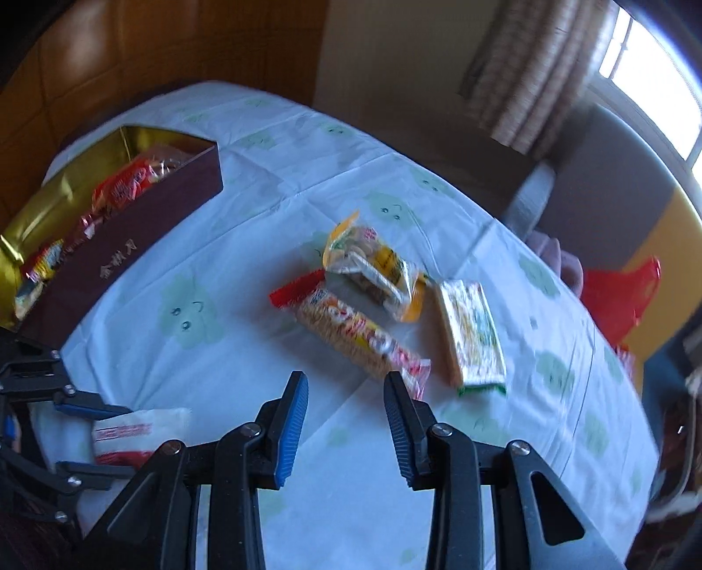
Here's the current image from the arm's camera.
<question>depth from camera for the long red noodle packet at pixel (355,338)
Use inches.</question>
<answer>6.4 in</answer>
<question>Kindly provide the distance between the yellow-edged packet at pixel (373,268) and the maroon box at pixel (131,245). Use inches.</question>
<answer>7.8 in</answer>
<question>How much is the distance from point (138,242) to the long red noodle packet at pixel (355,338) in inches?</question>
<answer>7.8 in</answer>
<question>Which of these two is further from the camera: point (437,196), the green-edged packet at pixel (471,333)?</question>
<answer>point (437,196)</answer>
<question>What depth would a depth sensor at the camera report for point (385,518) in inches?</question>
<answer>5.1 in</answer>
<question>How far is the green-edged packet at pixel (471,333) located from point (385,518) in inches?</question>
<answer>5.8 in</answer>
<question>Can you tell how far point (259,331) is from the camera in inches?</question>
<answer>7.1 in</answer>
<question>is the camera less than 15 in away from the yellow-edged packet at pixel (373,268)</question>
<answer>yes</answer>
